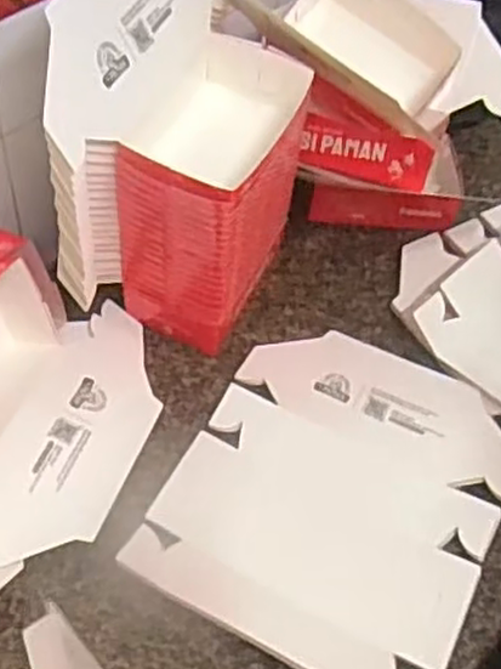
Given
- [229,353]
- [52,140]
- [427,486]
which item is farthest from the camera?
[229,353]

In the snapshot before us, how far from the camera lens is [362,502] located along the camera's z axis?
32.36 inches

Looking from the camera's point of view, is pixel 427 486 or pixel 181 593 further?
pixel 427 486

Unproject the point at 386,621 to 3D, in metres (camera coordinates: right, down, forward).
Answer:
(0.119, 0.253, 0.747)

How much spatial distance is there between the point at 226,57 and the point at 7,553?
20.28 inches

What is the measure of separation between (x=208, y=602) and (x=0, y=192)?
45.3cm

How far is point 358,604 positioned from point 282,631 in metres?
0.08

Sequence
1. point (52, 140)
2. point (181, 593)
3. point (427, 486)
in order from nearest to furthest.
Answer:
point (52, 140)
point (181, 593)
point (427, 486)

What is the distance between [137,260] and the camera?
2.845 ft

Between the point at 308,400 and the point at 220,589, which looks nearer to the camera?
the point at 220,589

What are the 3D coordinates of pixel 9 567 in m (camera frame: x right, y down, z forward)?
(-0.208, 0.201, 0.712)

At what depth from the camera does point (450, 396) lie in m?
0.87

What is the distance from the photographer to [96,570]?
74.5 cm

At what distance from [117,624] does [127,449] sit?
168mm

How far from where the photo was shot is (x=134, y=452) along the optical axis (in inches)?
32.25

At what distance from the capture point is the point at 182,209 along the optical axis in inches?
29.78

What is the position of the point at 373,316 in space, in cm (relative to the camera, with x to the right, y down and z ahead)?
(13.8, -2.1, 96.1)

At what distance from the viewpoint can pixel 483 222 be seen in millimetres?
1038

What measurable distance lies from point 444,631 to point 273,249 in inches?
17.79

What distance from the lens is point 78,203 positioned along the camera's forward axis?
2.368 feet

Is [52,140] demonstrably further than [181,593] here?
No

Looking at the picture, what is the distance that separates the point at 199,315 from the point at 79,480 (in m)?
0.21

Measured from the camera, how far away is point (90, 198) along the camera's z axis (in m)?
0.76
